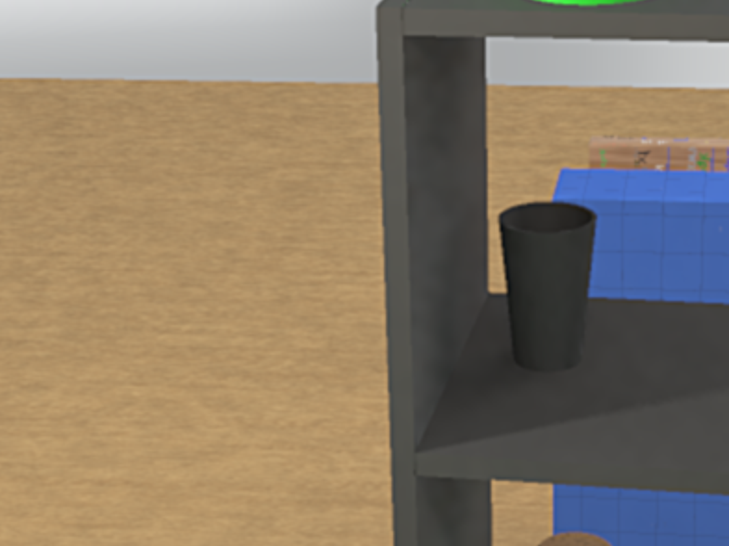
The cup at (548, 281) appears at a camera distance of 1.43 m.
The depth of point (477, 88) is 1.51 m.
The range from the camera to point (546, 411) is 1.40 m.
A string stretched from the cup at (548, 281) to point (494, 299) would measure 0.16 m.
